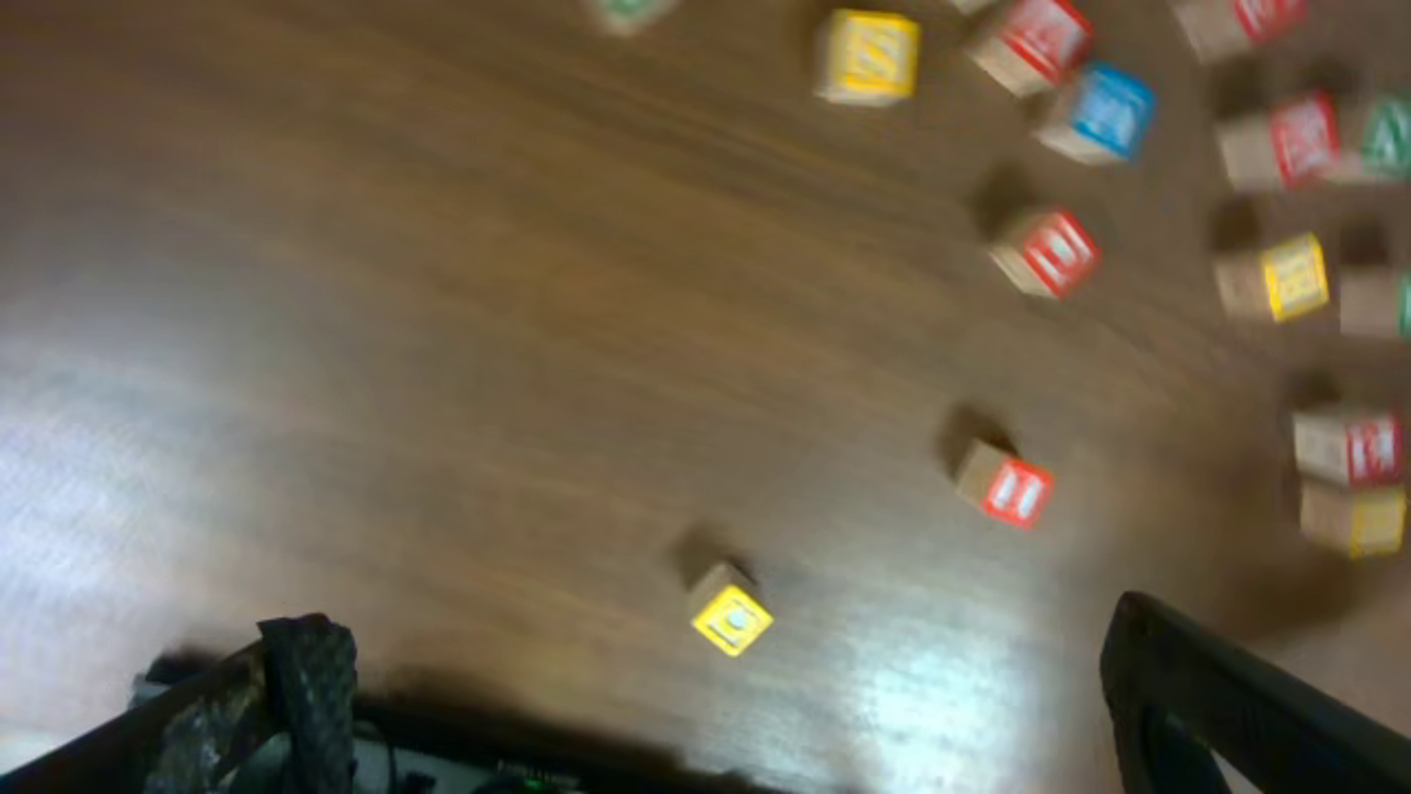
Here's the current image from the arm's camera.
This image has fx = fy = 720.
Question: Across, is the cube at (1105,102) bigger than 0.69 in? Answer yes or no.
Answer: yes

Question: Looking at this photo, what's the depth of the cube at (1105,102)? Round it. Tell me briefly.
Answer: Seen from the camera, the cube at (1105,102) lies at a depth of 13 in.

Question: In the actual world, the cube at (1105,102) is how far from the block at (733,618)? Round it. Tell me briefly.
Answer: The straight-line distance between the cube at (1105,102) and the block at (733,618) is 12 in.

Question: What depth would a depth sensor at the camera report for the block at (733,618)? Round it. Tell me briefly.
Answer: From the lens, the block at (733,618) is about 14 in away.

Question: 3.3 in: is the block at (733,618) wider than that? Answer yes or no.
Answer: no

